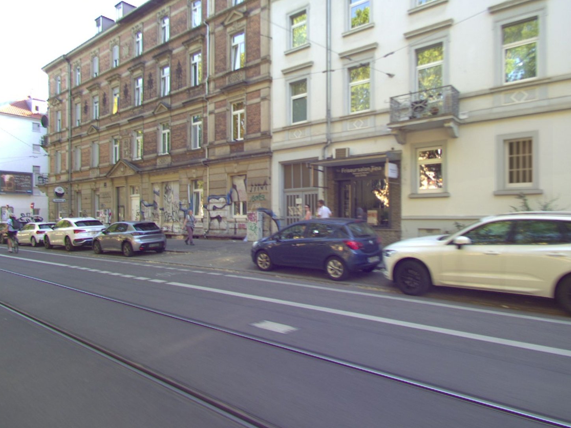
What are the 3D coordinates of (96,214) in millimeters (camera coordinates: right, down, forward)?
(-15363, 0, 31505)

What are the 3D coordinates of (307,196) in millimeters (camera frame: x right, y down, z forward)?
(1035, -809, 18212)

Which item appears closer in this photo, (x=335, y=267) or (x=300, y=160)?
(x=335, y=267)

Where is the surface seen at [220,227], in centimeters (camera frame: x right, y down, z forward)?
(-353, 69, 2133)

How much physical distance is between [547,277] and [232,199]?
16.4 metres

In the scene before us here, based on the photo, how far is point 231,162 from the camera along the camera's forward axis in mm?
20814

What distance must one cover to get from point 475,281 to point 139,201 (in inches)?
944

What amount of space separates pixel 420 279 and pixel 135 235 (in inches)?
469

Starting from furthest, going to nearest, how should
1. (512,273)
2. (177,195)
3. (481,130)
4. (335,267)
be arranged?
(177,195) → (481,130) → (335,267) → (512,273)

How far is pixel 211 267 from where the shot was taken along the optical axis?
12534 mm

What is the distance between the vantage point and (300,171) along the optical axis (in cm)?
1839

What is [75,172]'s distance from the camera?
33439mm

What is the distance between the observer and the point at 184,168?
77.4 ft

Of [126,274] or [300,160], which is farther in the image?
[300,160]

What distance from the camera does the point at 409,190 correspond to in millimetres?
15066

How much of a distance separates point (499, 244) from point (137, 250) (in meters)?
13.1

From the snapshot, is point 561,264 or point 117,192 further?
point 117,192

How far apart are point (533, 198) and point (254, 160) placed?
39.7 feet

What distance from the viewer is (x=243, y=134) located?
21.2 m

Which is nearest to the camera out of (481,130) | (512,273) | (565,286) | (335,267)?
(565,286)

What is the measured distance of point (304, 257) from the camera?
10175 millimetres

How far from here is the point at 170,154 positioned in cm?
2448

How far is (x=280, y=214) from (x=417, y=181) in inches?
262
